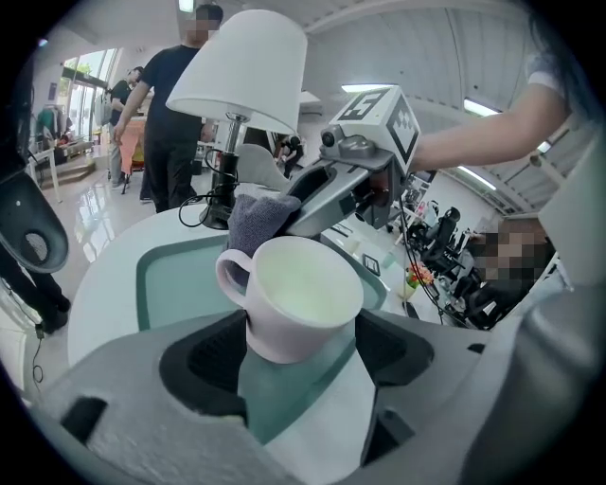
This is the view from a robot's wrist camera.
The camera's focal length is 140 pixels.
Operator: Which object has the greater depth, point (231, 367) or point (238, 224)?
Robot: Point (238, 224)
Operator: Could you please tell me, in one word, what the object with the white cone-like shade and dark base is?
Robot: Lamp
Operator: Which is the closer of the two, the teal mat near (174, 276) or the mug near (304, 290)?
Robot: The mug
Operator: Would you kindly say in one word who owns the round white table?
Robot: Unknown
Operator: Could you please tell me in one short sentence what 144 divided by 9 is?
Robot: 144 divided by 9 is 16.
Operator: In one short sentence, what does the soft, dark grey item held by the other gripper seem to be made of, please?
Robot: It seems to be made of fabric.
